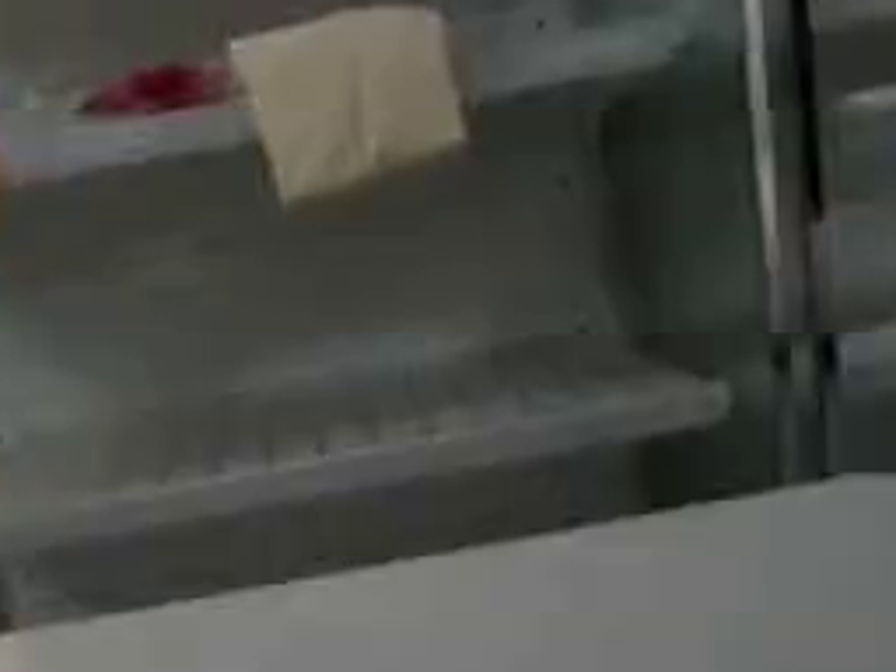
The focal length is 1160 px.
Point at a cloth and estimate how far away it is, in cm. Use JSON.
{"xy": [341, 75], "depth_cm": 112.0}
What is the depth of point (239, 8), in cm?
147.7
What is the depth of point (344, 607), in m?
0.61
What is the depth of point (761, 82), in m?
1.02
